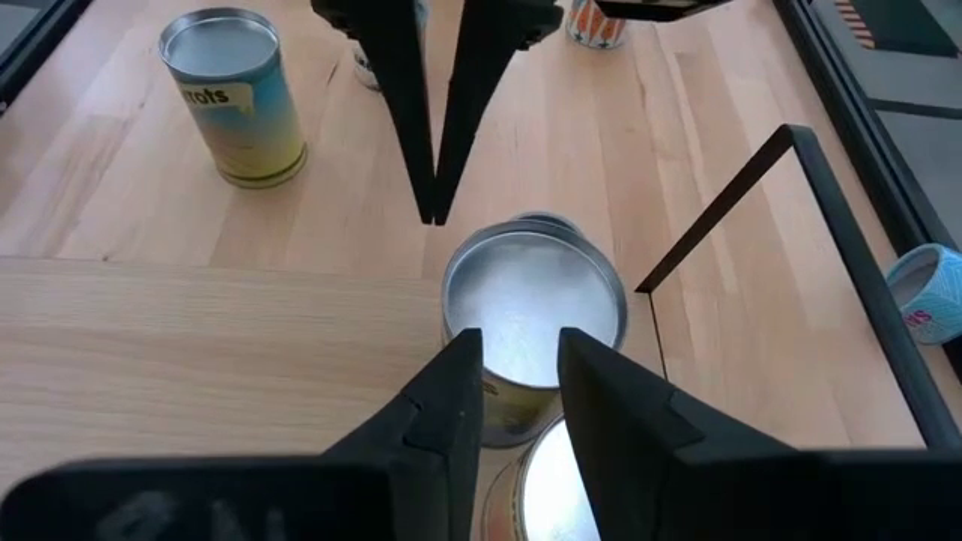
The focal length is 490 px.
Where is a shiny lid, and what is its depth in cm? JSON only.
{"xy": [218, 42], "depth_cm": 29.5}
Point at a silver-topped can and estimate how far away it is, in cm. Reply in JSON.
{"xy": [535, 502], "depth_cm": 13.7}
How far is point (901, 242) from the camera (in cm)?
39.3
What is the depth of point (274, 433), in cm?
23.0
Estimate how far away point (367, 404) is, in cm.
24.2
